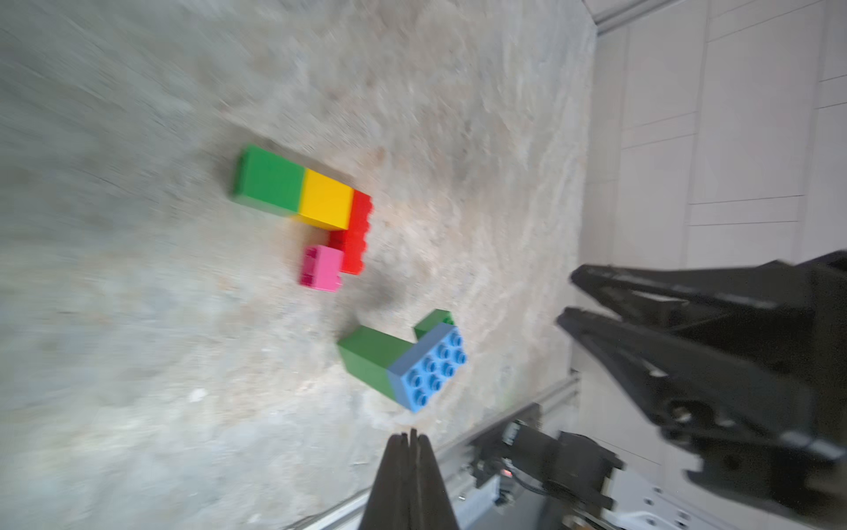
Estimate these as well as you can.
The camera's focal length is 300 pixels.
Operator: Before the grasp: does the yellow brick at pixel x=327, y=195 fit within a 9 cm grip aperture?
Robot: Yes.
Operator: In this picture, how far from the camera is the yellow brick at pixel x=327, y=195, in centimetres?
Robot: Approx. 22 cm.
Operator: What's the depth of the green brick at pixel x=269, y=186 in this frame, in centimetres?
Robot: Approx. 20 cm.
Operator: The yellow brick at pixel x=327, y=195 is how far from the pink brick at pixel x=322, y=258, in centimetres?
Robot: Approx. 4 cm.
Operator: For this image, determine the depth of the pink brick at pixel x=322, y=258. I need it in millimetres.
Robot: Approx. 225 mm.
